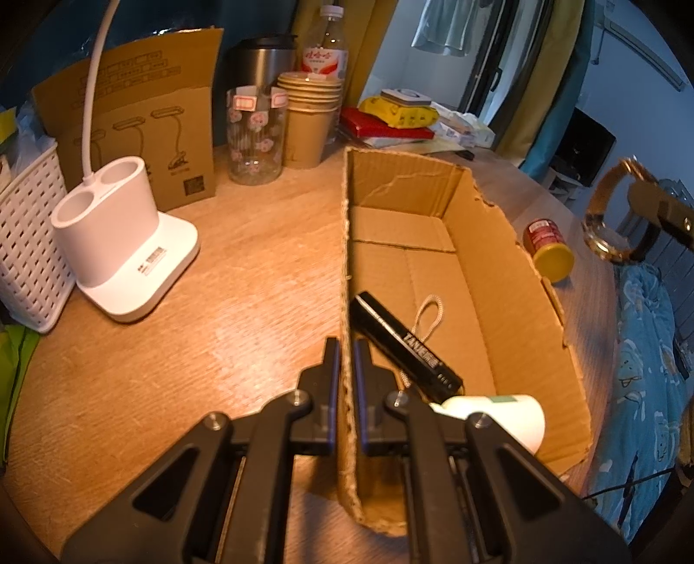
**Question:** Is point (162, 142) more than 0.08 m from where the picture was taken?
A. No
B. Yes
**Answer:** B

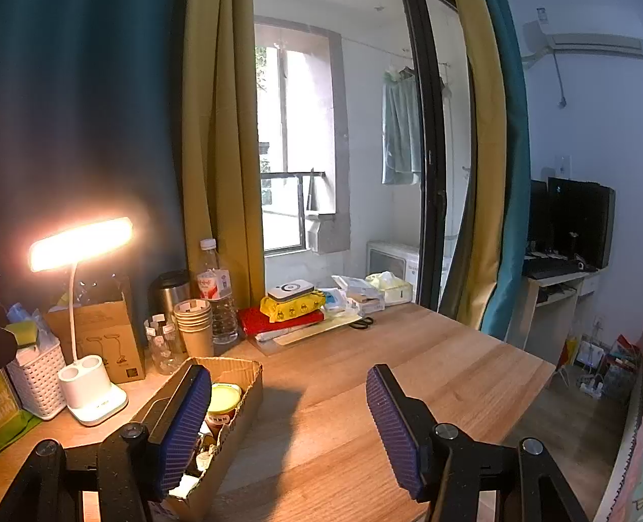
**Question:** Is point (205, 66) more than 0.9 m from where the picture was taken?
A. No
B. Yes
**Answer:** A

